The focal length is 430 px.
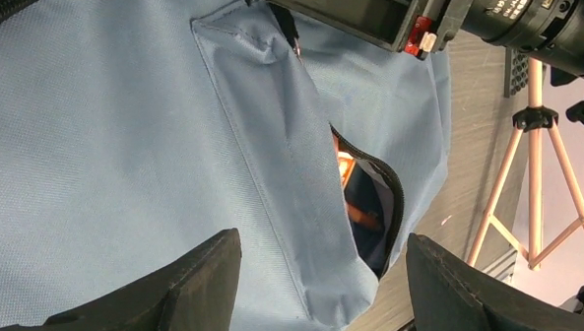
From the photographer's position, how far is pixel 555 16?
0.684 ft

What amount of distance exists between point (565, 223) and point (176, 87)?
2.478ft

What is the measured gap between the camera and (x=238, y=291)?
0.903 feet

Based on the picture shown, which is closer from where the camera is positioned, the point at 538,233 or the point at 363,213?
the point at 363,213

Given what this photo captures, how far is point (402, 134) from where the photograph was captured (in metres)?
0.327

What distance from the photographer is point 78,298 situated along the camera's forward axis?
21.4 centimetres

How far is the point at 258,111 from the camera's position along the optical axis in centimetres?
24.3

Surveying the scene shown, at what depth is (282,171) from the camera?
10.16 inches

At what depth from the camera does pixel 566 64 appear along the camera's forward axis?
231mm

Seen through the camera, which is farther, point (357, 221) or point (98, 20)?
point (357, 221)

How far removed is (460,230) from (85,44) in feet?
2.007

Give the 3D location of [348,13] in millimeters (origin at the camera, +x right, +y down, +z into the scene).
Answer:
(29, -77, 217)

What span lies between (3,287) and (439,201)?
523mm

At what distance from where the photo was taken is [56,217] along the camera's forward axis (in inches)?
8.04

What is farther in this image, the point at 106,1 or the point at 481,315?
the point at 106,1

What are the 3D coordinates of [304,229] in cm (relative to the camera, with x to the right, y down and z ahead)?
(0.9, 4.2, 27.7)

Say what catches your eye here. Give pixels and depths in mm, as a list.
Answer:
- bag (108, 133): 211 mm

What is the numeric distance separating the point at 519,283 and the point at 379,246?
2.457 ft
